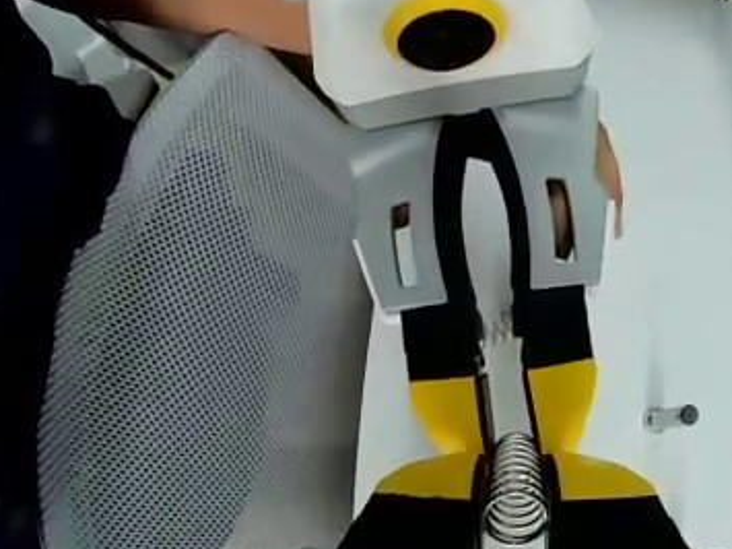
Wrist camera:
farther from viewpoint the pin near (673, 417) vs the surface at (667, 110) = surface at (667, 110)
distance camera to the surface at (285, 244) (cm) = 28.8
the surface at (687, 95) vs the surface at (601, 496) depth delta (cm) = 20.9
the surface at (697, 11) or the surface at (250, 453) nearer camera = surface at (250, 453)
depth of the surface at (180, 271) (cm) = 23.4
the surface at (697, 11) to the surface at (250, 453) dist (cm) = 59.6
